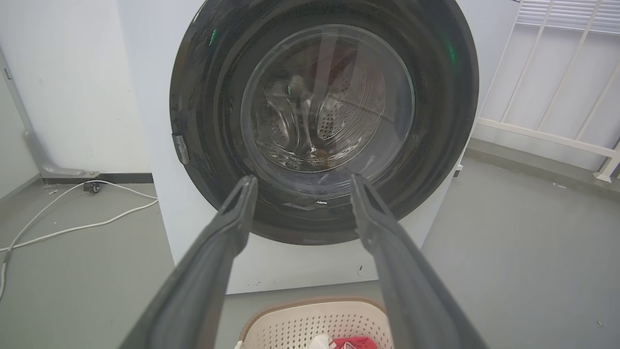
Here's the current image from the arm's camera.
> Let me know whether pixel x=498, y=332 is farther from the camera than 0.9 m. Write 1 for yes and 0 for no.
0
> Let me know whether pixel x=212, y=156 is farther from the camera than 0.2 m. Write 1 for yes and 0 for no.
1
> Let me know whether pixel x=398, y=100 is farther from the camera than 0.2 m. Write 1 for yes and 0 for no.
1
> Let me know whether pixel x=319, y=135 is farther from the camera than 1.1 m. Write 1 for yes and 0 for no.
0
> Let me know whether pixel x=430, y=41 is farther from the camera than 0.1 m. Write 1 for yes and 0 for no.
1
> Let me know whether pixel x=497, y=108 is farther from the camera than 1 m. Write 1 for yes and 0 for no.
1
